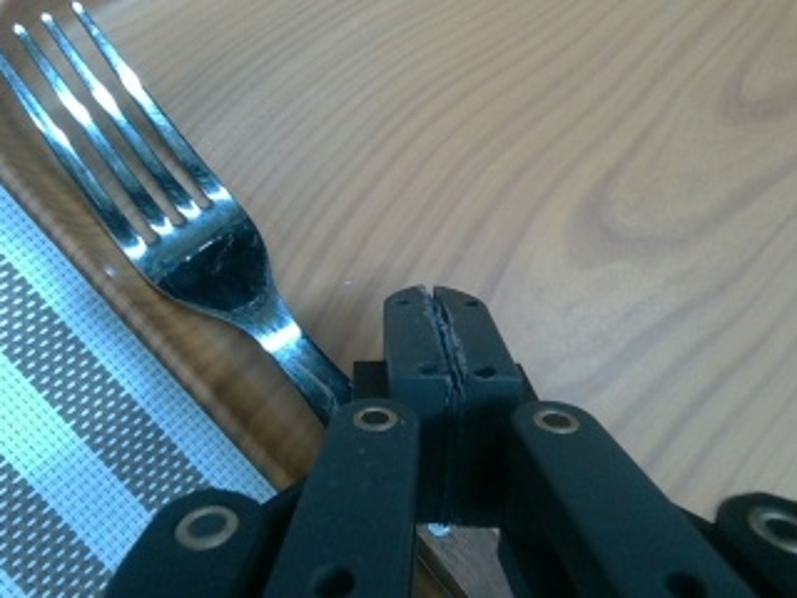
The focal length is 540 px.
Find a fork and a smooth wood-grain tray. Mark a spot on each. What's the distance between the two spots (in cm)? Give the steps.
Fork: at (202, 260), depth ~ 10.9 cm
Smooth wood-grain tray: at (623, 165), depth ~ 15.0 cm
Difference across the image ~ 10.7 cm
Depth difference = 15.0 - 10.9 = 4.1 cm
Distance = sqrt(difference across the image**2 + depth difference**2) = sqrt(10.7**2 + 4.1**2) = 11.5 cm
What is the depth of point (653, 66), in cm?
16.1
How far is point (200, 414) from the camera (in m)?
0.108
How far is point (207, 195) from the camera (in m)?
0.112
